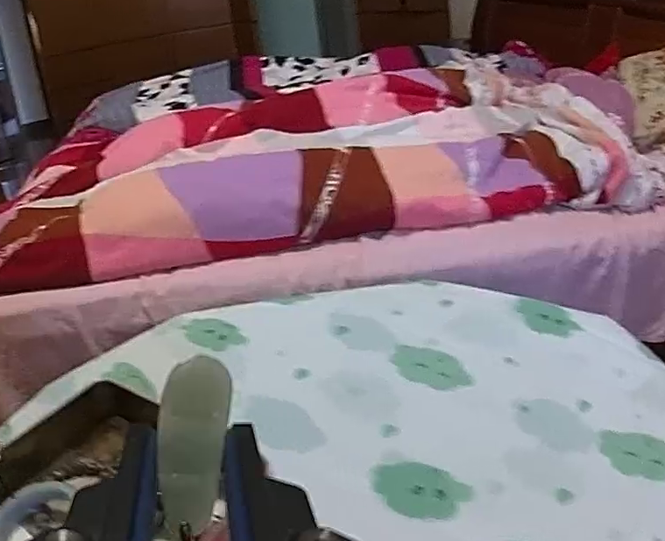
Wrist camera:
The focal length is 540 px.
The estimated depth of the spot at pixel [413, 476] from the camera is 32.9 cm.
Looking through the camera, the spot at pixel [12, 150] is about 380.1 cm away.
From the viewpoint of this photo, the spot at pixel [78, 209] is 91.7 cm away.
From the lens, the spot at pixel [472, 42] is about 265.3 cm away.
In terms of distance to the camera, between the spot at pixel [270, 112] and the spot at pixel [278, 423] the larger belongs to the spot at pixel [270, 112].
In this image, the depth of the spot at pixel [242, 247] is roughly 91.4 cm.
